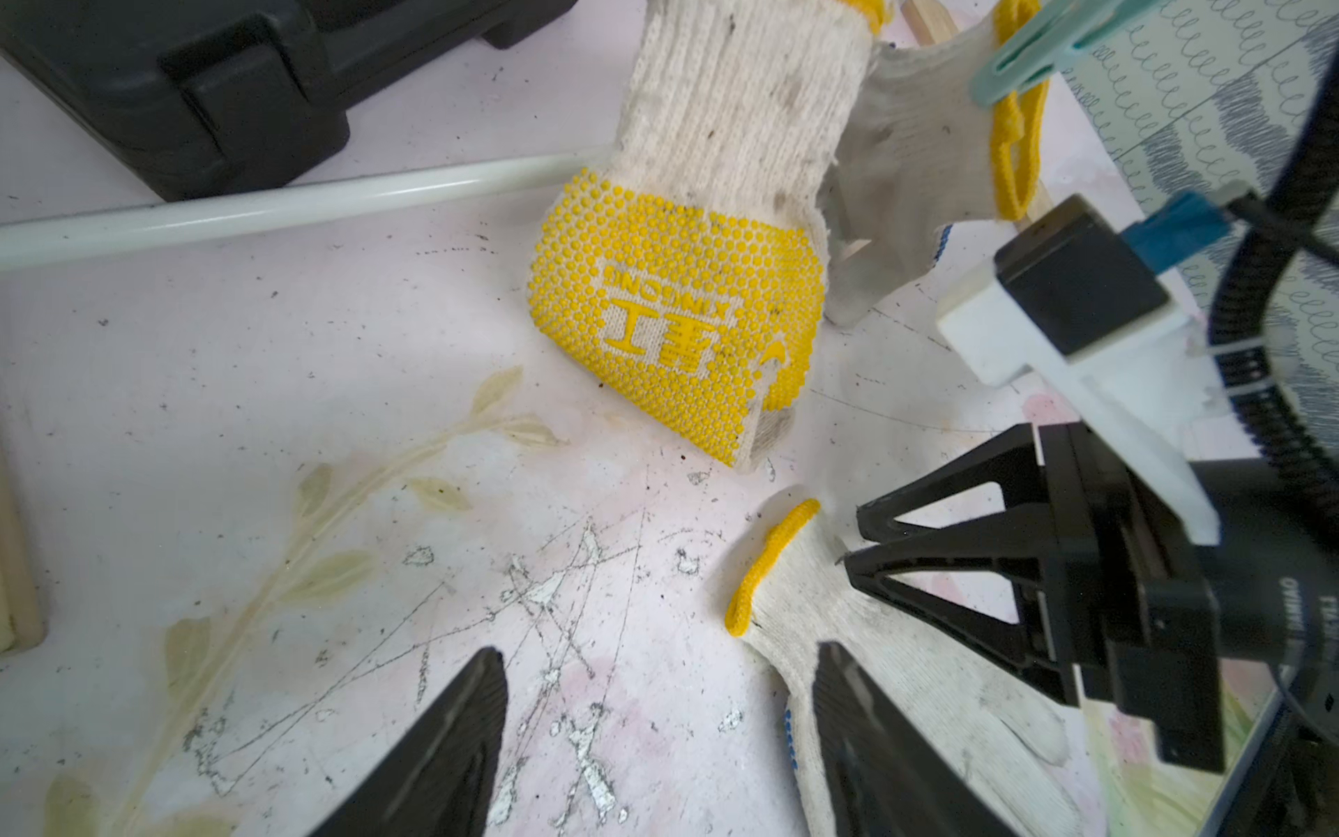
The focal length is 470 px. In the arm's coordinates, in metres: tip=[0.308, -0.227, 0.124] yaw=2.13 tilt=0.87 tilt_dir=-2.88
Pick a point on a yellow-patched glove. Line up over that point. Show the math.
Yellow-patched glove: at (676, 283)
Where the gripper would land: (574, 631)
Offset right in the image ≈ 0.019 m
Offset up in the image ≈ 0.111 m
Image right, in the arm's axes = (cos(yaw), sin(yaw)) = (cos(2.13), sin(2.13)) = (-0.531, 0.848)
Image up, in the arm's axes = (-sin(yaw), cos(yaw)) = (-0.848, -0.531)
Move = offset right * image right + offset up * image up = 0.019 * (-0.531, 0.848) + 0.111 * (-0.848, -0.531) = (-0.104, -0.043) m
Target = tip + move = (0.308, -0.227) + (-0.104, -0.043) = (0.204, -0.270) m
Length of the move = sqrt((-0.104)^2 + (-0.043)^2) = 0.113 m
Lined up to begin with (within 0.02 m)? 0.113 >= 0.02, so no
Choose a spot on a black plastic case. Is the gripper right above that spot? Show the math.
Black plastic case: at (211, 88)
Where the gripper would land: (574, 631)
Offset right in the image ≈ -0.134 m
Offset up in the image ≈ 0.156 m
Image right, in the arm's axes = (cos(yaw), sin(yaw)) = (cos(2.13), sin(2.13)) = (-0.531, 0.848)
Image up, in the arm's axes = (-sin(yaw), cos(yaw)) = (-0.848, -0.531)
Move = offset right * image right + offset up * image up = -0.134 * (-0.531, 0.848) + 0.156 * (-0.848, -0.531) = (-0.061, -0.196) m
Target = tip + move = (0.308, -0.227) + (-0.061, -0.196) = (0.247, -0.423) m
Length of the move = sqrt((-0.061)^2 + (-0.196)^2) = 0.205 m
Lined up (within 0.02 m)? 0.205 >= 0.02, so no
